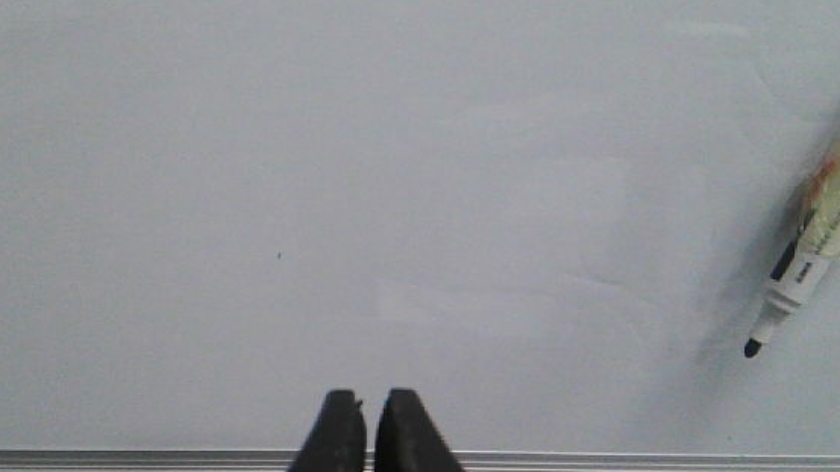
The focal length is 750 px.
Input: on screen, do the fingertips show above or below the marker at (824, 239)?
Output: below
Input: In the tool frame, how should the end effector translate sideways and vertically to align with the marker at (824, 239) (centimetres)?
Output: right 15.7 cm, down 2.2 cm
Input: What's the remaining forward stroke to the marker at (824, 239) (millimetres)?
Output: 142 mm
